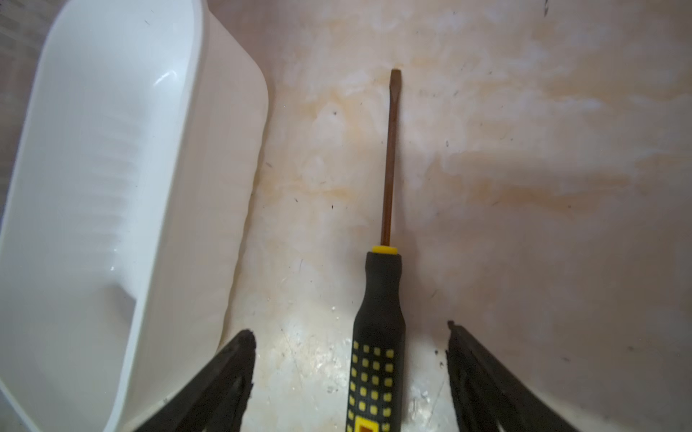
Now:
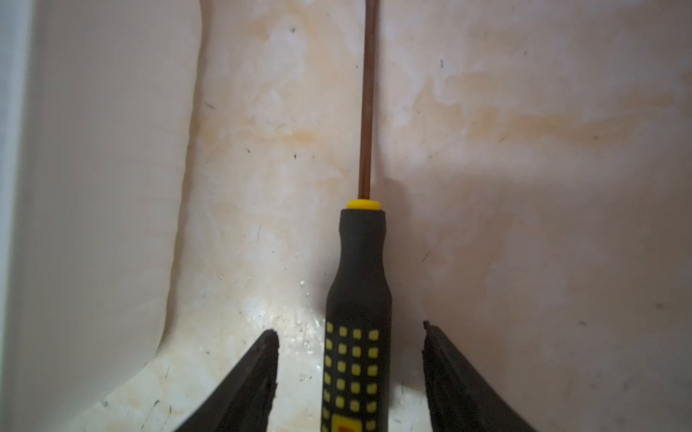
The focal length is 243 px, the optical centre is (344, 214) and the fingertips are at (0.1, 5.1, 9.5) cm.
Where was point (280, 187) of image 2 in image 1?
[319, 230]
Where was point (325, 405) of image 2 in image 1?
[350, 408]
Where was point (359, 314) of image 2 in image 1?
[379, 335]
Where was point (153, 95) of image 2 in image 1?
[234, 162]
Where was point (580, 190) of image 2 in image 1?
[559, 247]
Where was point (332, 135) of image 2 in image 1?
[361, 193]
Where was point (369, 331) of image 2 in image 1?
[386, 350]
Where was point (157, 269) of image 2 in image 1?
[220, 290]
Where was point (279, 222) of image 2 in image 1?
[317, 257]
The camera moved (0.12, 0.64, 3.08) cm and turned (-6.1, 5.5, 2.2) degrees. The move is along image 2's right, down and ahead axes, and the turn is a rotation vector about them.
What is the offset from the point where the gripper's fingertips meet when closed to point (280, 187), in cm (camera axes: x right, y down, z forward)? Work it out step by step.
In image 1: (319, 230)
Lens distortion: small, but non-square pixels can throw off triangulation
Depth by eye ≈ 11.6 cm
Right of the camera = (x − centre x) × depth / focal length = (280 − 344) × 11.6 / 243 = -3.1 cm
Down from the camera = (y − centre y) × depth / focal length = (187 − 214) × 11.6 / 243 = -1.3 cm
From the fingertips = (right, down, depth) − fingertips = (-3.1, -1.3, 11.6) − (0.1, 5.1, 9.5) = (-3.2, -6.4, 2.1) cm
Between the fingers? no
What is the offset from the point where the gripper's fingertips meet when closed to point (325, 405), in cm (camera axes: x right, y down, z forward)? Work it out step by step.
In image 1: (350, 408)
Lens distortion: small
With the camera's turn undone = (350, 408) rotated by (6.1, -5.5, -2.2) degrees = (333, 369)
Parallax in y = 369 − 405 = -36 px
Pixels from centre = 369 − 214 = 155 px
Depth = (focal length × move down − pixels from centre × move ahead) / parallax = (243 × 0.64 − 155 × 3.08) / (-36) = (155.52 − 477.4) / (-36) = -321.88 / (-36) = 8.9 cm
Right of the camera ≈ -0.7 cm
Down from the camera ≈ 6.6 cm
From the fingertips = (right, down, depth) − fingertips = (-0.7, 6.6, 8.9) − (0.1, 5.1, 9.5) = (-0.8, 1.5, -0.6) cm
Between the fingers? maybe
